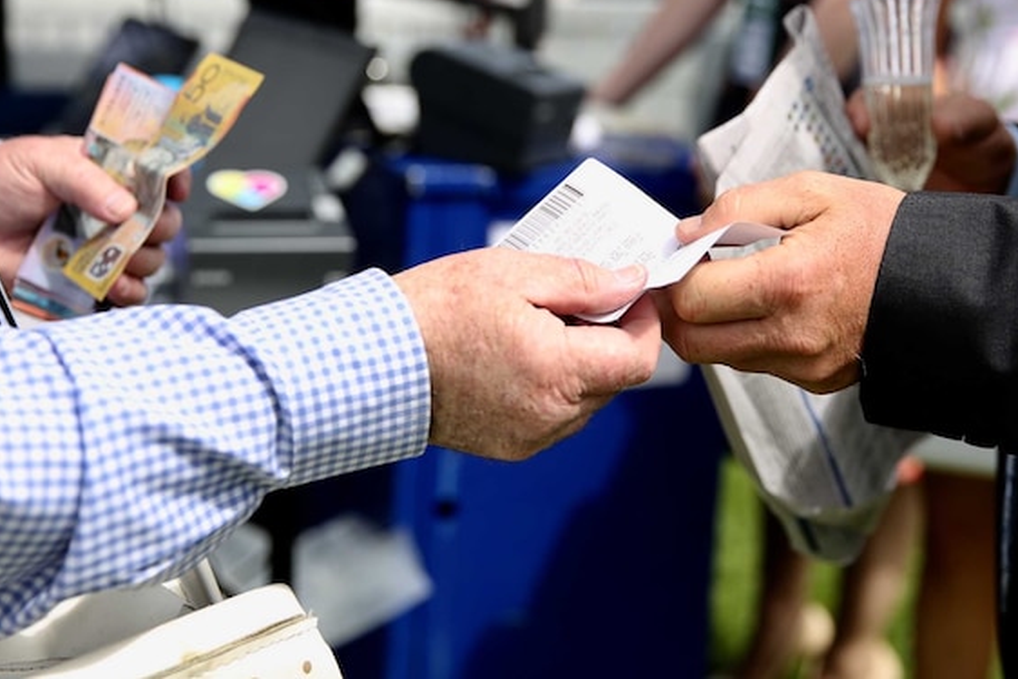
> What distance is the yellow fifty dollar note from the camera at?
~1272 mm
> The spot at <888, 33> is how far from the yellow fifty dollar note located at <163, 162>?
~395 mm
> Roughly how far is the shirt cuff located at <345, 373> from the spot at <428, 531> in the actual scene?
~763 mm
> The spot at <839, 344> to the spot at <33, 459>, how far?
~363 mm
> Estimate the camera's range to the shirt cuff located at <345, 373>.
~1030 mm
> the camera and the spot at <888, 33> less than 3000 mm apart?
yes
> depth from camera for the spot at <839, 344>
~1089 mm
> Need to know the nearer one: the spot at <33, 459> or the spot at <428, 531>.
the spot at <33, 459>
